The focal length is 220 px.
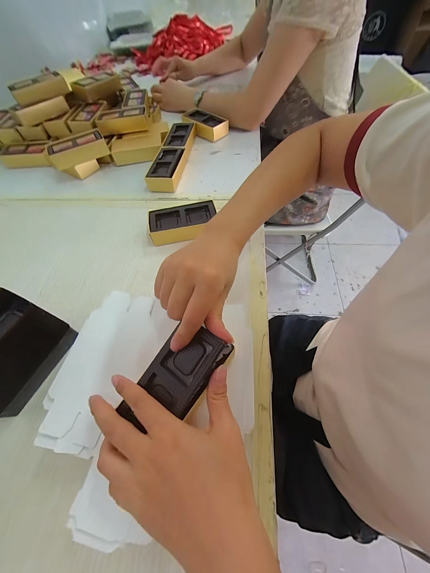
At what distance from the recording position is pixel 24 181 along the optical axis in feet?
1.589

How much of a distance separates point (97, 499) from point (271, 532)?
151 mm

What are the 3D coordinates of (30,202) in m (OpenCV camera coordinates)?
(-0.388, -0.176, 0.458)

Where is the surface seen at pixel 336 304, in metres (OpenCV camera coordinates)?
(0.596, 0.090, 1.070)

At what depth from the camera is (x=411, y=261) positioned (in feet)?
0.650

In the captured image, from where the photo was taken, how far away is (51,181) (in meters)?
0.490

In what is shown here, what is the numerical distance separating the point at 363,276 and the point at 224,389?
122.5cm

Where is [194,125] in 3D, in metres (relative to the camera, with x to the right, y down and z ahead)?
(-0.050, -0.386, 0.522)

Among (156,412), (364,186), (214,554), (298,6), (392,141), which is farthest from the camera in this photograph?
(298,6)

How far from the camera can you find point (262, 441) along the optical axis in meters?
0.225

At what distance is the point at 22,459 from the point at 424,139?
495 mm

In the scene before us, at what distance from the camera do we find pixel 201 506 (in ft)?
0.443

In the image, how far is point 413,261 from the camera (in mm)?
196

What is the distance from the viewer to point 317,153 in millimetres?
268

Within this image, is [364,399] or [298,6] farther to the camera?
[298,6]

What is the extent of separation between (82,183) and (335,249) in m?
1.251

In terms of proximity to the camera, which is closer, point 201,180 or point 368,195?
point 368,195

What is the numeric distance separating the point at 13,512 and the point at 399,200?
0.485 m

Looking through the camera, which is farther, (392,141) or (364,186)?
(364,186)

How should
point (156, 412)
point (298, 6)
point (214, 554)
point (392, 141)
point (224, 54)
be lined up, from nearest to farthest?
point (214, 554) < point (156, 412) < point (392, 141) < point (298, 6) < point (224, 54)

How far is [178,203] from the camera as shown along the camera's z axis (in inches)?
17.09

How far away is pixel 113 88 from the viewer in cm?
62.1

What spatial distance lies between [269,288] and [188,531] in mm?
1043
